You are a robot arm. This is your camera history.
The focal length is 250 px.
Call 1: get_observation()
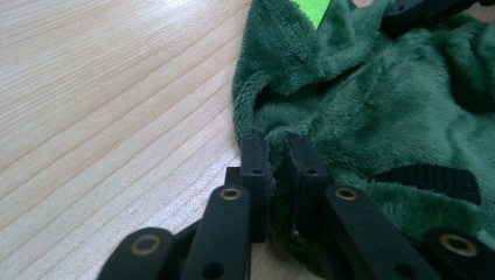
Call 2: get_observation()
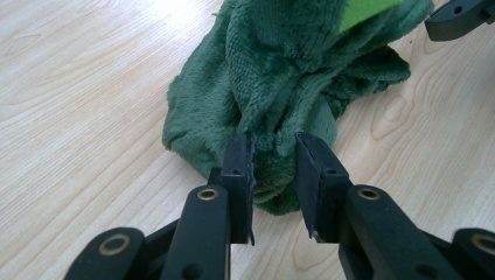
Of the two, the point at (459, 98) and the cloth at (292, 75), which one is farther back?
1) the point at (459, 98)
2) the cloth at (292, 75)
1) the point at (459, 98)
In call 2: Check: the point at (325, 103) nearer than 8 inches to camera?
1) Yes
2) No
1) Yes
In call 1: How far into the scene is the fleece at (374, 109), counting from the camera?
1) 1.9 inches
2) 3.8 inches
2) 3.8 inches
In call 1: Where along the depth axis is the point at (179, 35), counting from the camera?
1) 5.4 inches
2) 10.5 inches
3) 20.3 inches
1) 5.4 inches
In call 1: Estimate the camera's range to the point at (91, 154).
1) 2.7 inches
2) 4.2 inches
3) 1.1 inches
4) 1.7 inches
2) 4.2 inches
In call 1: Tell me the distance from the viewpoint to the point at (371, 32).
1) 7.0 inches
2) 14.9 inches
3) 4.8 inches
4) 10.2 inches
3) 4.8 inches
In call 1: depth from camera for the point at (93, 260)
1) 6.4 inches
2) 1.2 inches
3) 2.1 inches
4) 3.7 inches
4) 3.7 inches
